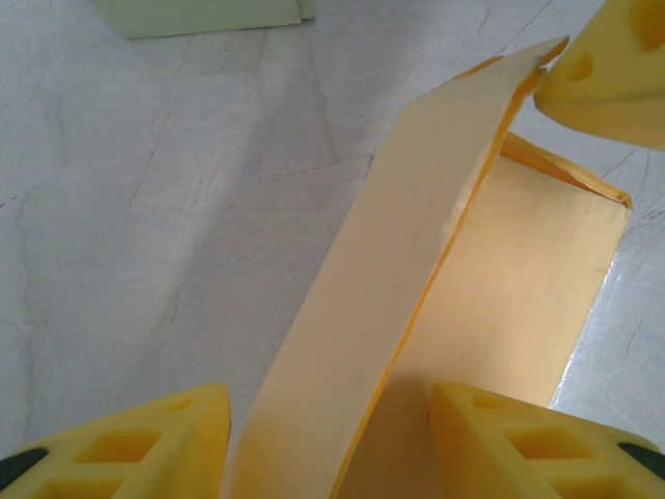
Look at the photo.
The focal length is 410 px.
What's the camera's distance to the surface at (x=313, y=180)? 0.207 metres
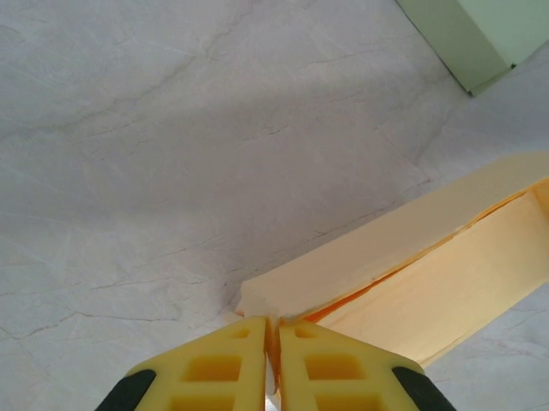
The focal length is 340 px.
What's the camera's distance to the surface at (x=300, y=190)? 0.239 metres
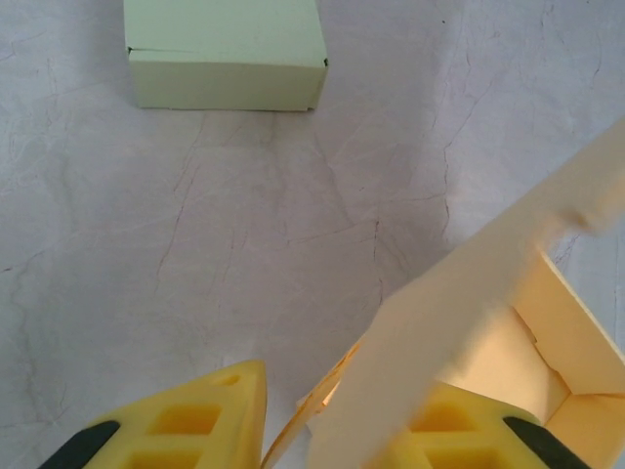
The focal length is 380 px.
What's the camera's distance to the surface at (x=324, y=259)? 0.218 metres
